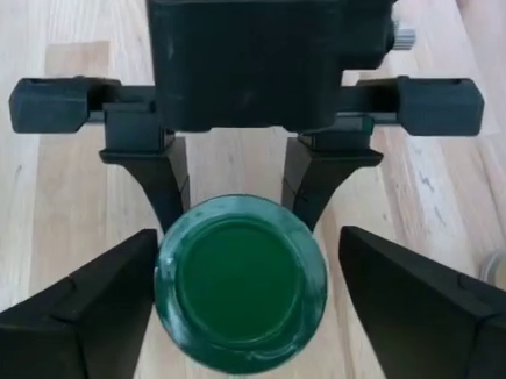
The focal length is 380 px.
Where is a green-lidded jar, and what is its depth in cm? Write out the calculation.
Pixel: (241, 280)
Endpoints: (154, 284), (327, 284)
Size in pixels = 327 - 154 = 173 px
Physical size: about 4.3 cm
Depth = focal length * physical size / size in pixels = 380 * 4.3 / 173 = 9.4 cm
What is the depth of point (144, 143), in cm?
14.9
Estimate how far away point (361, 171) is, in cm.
25.9
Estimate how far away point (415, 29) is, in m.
0.29
